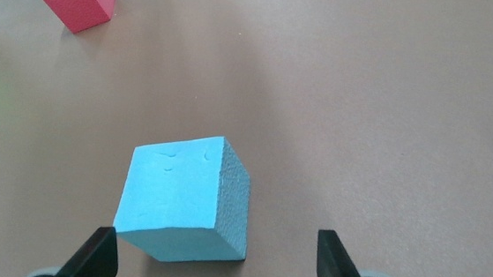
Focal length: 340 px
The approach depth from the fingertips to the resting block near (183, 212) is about 2.3 centimetres.
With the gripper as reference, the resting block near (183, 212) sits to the left.
